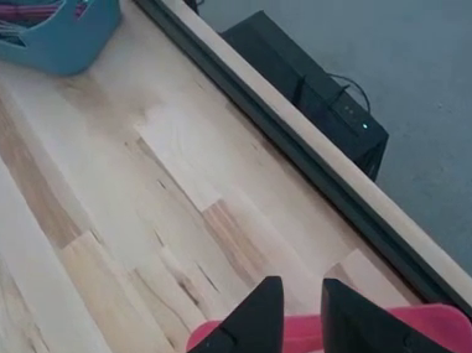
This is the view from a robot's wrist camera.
Question: Sideways adjustment for the teal bin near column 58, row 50?
(A) left: 22.7 cm (B) right: 22.7 cm
Answer: A

Question: What depth would a depth sensor at the camera report for the teal bin?
(A) 63.5 cm (B) 147.2 cm (C) 96.7 cm (D) 41.7 cm
Answer: D

